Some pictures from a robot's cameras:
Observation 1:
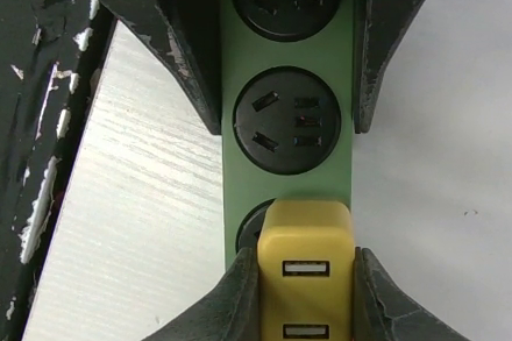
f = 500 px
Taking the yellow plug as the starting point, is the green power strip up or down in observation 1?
Up.

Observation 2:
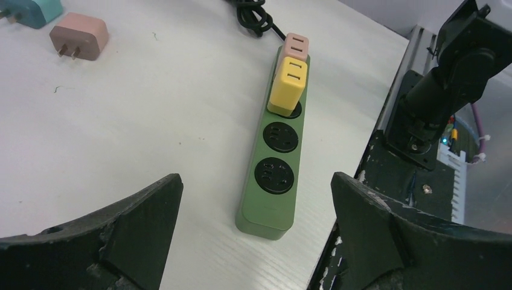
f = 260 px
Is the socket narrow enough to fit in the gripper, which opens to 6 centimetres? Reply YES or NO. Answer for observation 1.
YES.

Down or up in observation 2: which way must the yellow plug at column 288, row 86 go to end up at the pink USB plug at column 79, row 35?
Up.

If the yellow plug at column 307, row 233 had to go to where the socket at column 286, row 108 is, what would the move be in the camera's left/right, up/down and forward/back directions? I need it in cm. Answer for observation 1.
Left by 0.7 centimetres; up by 3.9 centimetres; forward by 3.6 centimetres.

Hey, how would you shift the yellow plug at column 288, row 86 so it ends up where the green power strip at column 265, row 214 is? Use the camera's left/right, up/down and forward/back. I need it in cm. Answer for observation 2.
Left by 2.2 centimetres; down by 11.2 centimetres; back by 2.8 centimetres.

